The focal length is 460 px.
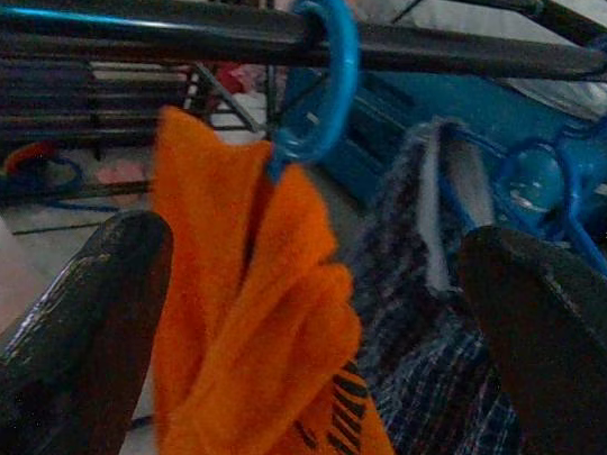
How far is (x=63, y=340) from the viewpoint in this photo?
0.060 m

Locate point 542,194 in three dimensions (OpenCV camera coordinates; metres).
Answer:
(0.289, -0.040, 0.562)

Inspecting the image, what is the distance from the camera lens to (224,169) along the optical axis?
0.555 feet

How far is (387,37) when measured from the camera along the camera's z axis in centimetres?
17.3

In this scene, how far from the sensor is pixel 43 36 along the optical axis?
11.8cm

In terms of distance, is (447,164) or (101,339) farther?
(447,164)

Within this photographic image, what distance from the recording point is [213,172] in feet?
0.565

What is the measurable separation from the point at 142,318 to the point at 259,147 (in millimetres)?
92

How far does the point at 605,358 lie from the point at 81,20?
0.448 feet

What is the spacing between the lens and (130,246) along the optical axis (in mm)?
80

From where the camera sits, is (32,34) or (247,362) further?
(247,362)

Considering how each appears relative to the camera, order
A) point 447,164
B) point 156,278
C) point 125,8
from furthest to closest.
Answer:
1. point 447,164
2. point 125,8
3. point 156,278

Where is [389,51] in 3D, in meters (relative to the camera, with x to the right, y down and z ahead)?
(0.033, -0.067, 0.174)

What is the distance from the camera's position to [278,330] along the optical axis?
0.159m

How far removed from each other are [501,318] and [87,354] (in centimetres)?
7.1

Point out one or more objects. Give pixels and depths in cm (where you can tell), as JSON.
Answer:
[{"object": "blue hanger hook", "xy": [345, 72]}, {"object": "orange cloth", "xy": [263, 314], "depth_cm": 15.6}]

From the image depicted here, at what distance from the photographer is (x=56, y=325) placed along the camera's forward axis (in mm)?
61

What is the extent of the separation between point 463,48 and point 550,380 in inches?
6.30
